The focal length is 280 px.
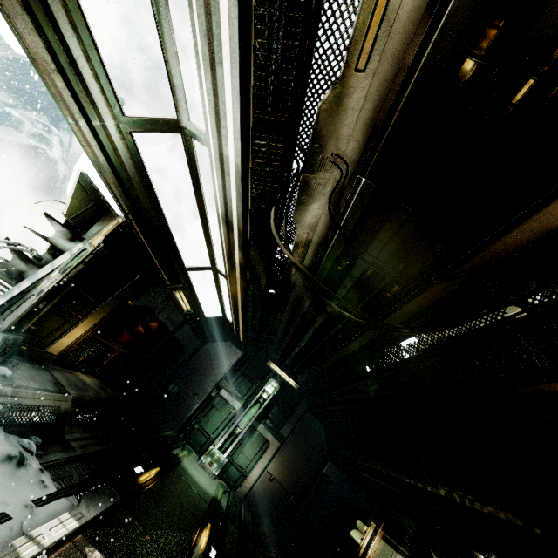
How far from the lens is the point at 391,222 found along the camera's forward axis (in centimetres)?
349

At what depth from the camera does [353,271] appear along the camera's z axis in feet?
15.3

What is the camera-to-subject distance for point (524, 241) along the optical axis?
7.82ft

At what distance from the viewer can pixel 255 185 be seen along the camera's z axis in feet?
11.3

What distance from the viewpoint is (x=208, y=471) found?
9984 mm

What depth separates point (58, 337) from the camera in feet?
16.9

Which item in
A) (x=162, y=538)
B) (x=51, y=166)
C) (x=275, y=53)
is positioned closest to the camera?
(x=275, y=53)

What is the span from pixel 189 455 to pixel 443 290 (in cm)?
1055

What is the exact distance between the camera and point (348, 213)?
12.6 ft

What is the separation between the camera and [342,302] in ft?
6.75

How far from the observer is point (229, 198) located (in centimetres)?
384

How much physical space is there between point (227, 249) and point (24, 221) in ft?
79.7

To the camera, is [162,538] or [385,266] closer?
[385,266]

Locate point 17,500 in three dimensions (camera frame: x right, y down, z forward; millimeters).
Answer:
(-2828, 2395, 3012)

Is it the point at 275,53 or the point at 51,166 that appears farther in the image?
the point at 51,166

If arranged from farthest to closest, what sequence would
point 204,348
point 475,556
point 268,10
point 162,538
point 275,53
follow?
point 204,348, point 162,538, point 475,556, point 275,53, point 268,10

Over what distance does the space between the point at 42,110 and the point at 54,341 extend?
2562 inches

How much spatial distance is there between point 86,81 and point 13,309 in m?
3.30

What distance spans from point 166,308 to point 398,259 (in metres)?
6.44

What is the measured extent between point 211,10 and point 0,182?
48913mm

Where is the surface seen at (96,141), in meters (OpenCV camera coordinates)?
(-2.24, -1.68, 3.42)

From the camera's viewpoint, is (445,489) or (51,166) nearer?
(445,489)

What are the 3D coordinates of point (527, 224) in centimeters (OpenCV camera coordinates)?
(204, -45, 228)
